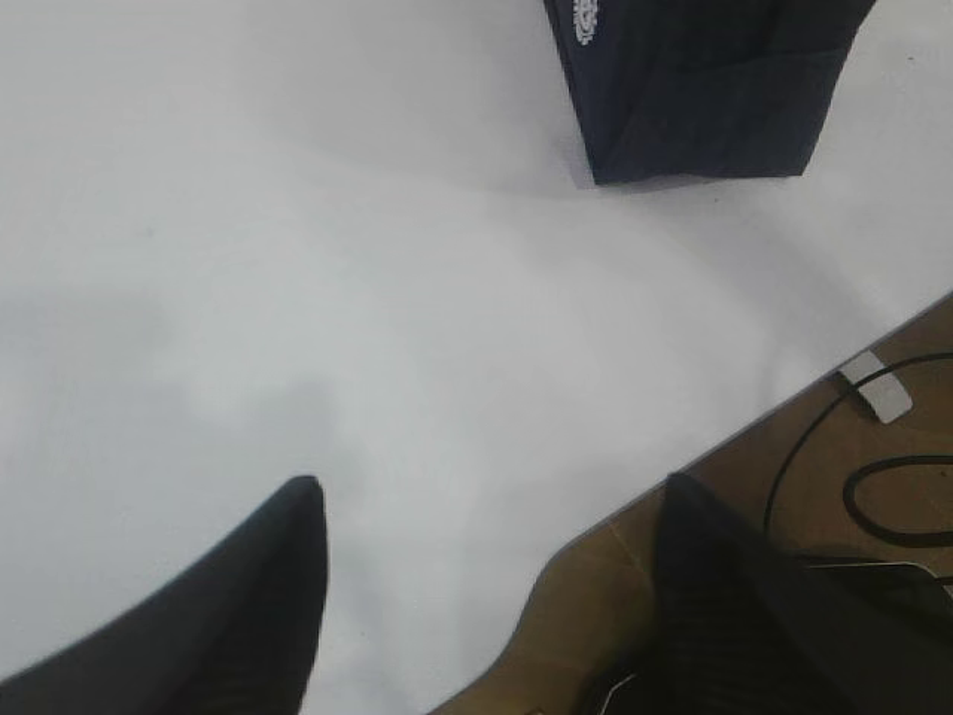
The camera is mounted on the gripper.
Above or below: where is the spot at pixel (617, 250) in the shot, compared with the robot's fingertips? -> Above.
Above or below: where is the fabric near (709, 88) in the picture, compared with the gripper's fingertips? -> Above.
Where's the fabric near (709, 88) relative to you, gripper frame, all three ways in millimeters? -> Right by 106 millimetres, up by 55 millimetres, forward by 266 millimetres.
